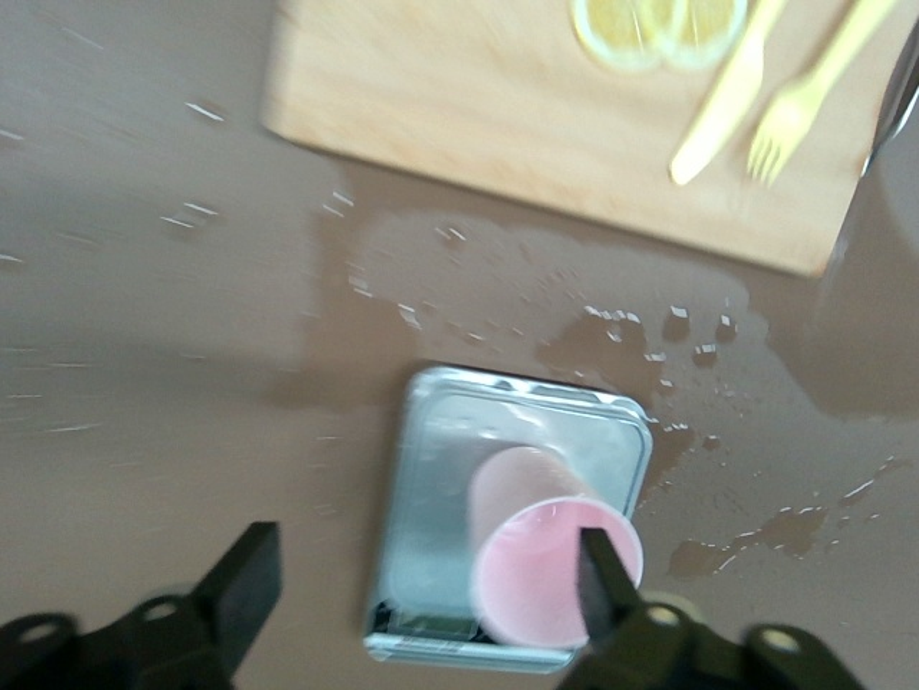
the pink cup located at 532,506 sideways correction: Right 3.9 centimeters.
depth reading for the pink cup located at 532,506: 23.2 centimeters.
